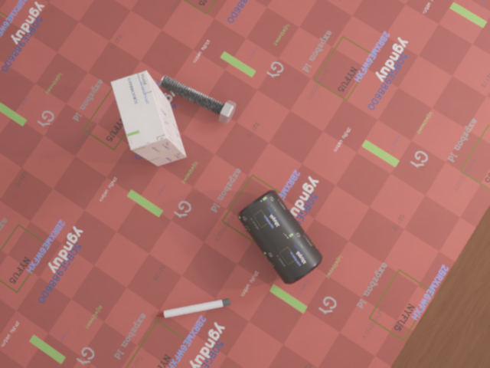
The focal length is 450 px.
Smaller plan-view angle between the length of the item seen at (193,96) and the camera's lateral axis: 27°
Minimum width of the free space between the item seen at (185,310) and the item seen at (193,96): 25.7 cm
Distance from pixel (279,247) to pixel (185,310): 17.3 cm
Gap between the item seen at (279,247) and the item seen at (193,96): 12.0 cm
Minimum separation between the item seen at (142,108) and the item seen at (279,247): 11.8 cm
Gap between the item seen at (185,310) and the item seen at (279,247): 8.2 cm
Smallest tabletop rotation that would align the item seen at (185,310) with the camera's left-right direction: 11°
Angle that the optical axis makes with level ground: 84°
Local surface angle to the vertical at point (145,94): 90°
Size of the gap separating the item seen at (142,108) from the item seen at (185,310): 21.3 cm
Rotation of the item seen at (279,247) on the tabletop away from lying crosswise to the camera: 54°
